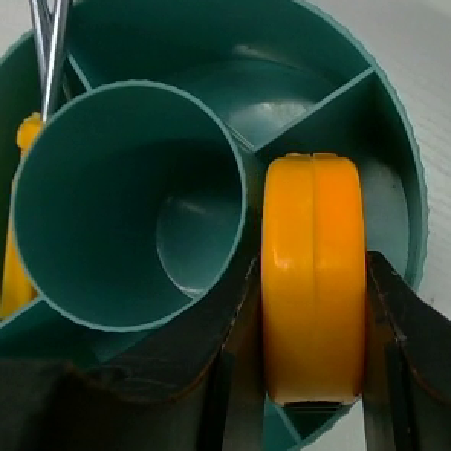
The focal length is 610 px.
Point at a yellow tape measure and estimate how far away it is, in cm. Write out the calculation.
Location: (312, 254)
Endpoints: (313, 156), (313, 401)
Apparent size = 401 - 156 = 245 px
Actual size: about 5.3 cm
Distance = focal length * actual size / apparent size = 610 * 5.3 / 245 = 13.2 cm
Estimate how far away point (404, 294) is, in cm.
10.8
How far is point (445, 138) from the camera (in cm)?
26.1
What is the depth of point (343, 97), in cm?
17.1
